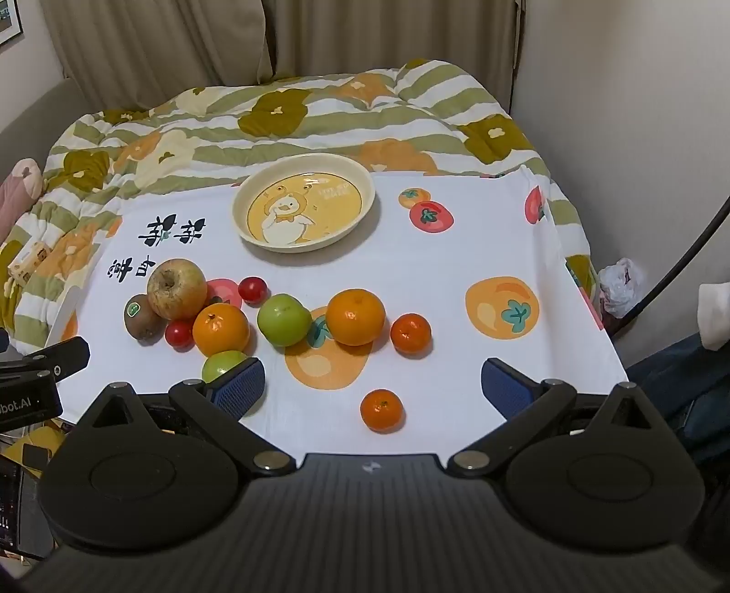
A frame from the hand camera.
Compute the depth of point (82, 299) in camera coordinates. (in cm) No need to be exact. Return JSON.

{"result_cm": 38}

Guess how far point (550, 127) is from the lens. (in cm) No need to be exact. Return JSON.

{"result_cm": 104}

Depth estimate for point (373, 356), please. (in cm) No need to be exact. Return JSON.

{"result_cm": 34}

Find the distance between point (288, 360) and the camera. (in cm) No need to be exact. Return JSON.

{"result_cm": 34}

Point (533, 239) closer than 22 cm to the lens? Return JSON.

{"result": false}

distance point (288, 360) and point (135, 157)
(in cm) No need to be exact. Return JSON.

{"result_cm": 110}

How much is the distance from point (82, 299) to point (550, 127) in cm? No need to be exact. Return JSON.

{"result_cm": 142}

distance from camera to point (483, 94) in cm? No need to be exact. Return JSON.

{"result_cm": 97}

